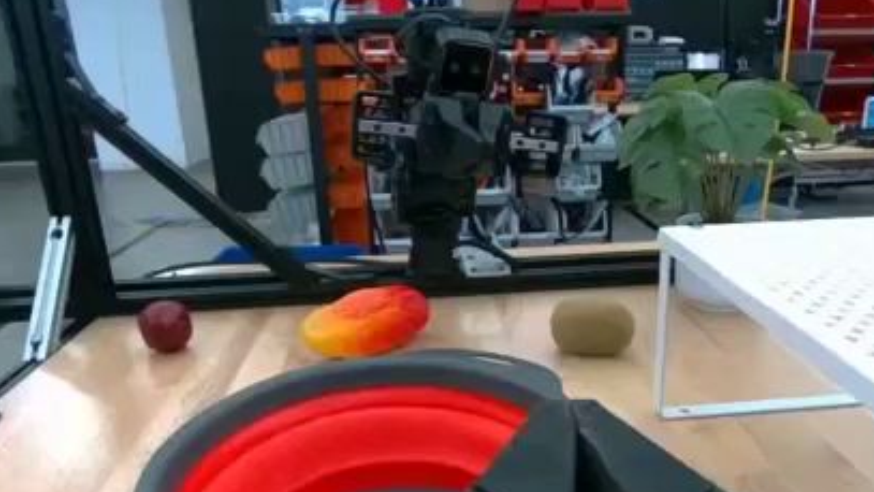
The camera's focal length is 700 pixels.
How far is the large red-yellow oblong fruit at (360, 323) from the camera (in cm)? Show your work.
Physical span ~ 11.4 cm
Endpoints: (300, 332), (428, 313)
Span in the image = sqrt((428 - 300)**2 + (332 - 313)**2) = 129 px
Distance from the camera = focal length * physical span / span in the image = 700 * 11.4 / 129 = 61.9 cm
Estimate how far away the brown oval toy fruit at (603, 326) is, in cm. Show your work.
Physical span ~ 6.9 cm
Endpoints: (552, 326), (634, 326)
Span in the image = 634 - 552 = 82 px
Distance from the camera = focal length * physical span / span in the image = 700 * 6.9 / 82 = 58.9 cm
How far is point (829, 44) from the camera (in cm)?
492.3
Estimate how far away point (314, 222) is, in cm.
291.1
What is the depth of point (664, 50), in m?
4.658
